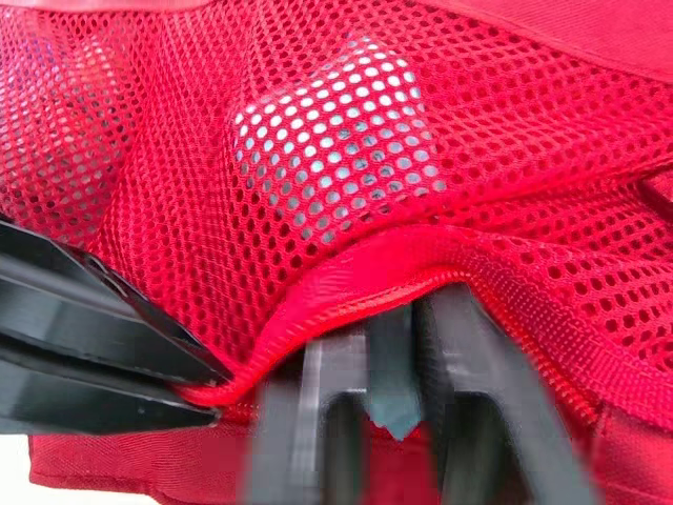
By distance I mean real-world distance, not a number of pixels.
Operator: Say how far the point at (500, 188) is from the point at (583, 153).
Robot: roughly 2.5 centimeters
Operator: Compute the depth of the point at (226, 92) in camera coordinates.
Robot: roughly 12.0 centimeters
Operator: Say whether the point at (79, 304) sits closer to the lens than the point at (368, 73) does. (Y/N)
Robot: Y
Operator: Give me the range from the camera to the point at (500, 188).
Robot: roughly 8.5 centimeters
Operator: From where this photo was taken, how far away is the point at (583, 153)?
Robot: roughly 9.2 centimeters
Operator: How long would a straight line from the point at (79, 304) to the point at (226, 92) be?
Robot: roughly 7.8 centimeters
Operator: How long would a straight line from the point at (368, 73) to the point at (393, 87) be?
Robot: roughly 0.7 centimeters
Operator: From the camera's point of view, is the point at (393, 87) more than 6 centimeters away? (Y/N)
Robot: Y
